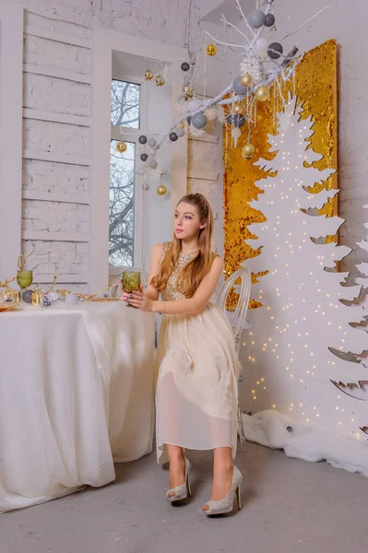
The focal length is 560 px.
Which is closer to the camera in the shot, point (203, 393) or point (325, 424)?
point (203, 393)

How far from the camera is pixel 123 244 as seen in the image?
13.6ft

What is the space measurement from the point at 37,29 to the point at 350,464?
312 cm

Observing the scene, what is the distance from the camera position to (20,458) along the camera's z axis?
216 centimetres

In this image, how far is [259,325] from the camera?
340 cm

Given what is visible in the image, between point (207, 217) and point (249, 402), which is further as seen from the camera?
point (249, 402)

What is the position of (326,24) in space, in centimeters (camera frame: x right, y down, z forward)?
(87, -153, 338)

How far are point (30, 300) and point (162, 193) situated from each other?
1.56 m

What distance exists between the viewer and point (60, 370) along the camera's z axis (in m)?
2.26

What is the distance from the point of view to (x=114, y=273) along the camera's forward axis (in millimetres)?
4039

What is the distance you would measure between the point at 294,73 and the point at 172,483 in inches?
95.0

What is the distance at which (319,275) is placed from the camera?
10.0ft

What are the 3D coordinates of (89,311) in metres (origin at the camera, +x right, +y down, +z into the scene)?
(-0.41, 0.15, 2.41)

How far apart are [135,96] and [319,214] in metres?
1.86

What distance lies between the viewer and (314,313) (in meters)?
3.08

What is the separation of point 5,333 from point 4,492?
62cm

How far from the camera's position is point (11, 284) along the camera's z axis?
3.39 meters

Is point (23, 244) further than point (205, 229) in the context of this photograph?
Yes

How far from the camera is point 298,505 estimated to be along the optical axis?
230 centimetres

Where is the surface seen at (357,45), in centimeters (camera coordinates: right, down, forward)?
(98, -130, 314)

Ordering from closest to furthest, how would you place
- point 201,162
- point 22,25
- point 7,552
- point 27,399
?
point 7,552, point 27,399, point 22,25, point 201,162

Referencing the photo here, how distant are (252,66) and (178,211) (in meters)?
0.96

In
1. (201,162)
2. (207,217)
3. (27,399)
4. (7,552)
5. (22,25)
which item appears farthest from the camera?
(201,162)
